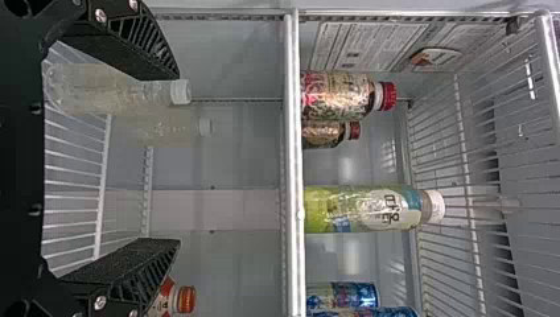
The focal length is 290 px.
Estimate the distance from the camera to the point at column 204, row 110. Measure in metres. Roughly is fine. ~0.63 metres.
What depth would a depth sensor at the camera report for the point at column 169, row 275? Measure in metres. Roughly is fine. ~0.58 metres.
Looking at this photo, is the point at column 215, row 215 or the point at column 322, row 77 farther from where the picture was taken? The point at column 215, row 215.
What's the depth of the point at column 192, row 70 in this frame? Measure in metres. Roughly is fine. ~0.48 metres.
